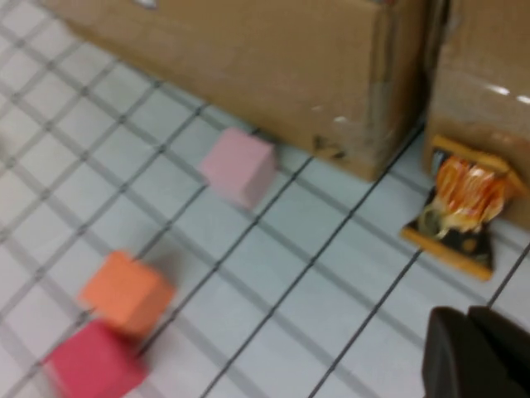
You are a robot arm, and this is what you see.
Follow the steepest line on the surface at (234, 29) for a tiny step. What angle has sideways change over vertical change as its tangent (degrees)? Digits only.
1
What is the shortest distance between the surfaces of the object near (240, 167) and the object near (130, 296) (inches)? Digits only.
2.6
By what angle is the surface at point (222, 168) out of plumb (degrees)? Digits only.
88
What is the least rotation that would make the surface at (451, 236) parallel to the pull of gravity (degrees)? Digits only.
25
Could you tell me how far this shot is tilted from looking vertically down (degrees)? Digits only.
29
